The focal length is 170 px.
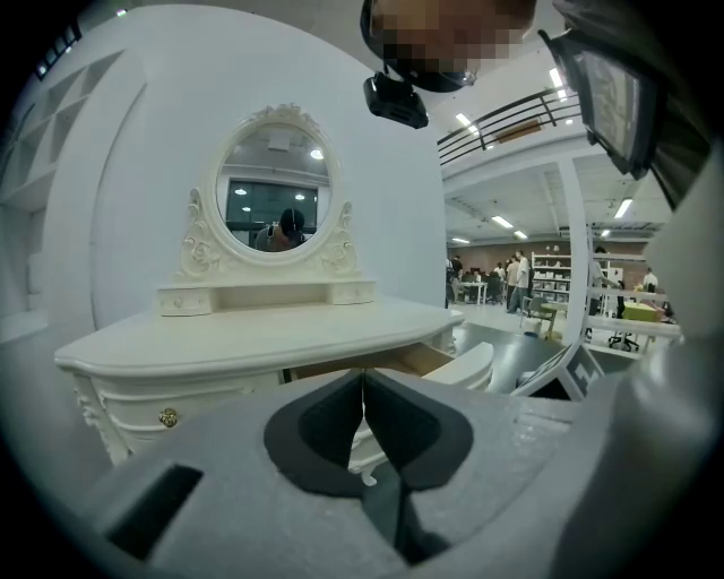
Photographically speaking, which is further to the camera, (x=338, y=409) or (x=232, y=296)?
(x=232, y=296)

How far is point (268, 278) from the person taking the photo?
56.2 cm

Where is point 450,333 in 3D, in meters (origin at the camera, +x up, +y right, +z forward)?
(-0.133, 0.251, 0.452)

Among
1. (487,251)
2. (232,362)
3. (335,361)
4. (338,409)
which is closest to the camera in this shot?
(338,409)

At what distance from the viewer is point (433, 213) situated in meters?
1.005

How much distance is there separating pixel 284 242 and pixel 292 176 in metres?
0.279

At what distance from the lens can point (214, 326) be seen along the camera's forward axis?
12.48 inches

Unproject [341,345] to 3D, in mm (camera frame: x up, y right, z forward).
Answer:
(-98, -37, 277)

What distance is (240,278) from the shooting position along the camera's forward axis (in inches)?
20.23

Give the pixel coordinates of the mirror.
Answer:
[276,188]

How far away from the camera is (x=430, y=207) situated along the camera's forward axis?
0.987 m

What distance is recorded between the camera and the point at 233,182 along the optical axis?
1.600ft

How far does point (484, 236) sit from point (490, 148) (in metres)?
3.657

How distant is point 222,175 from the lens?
45.8cm

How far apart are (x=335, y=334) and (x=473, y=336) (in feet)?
9.372

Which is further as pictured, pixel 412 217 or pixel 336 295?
pixel 412 217

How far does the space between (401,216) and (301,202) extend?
0.506 metres

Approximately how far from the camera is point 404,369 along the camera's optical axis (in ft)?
1.449
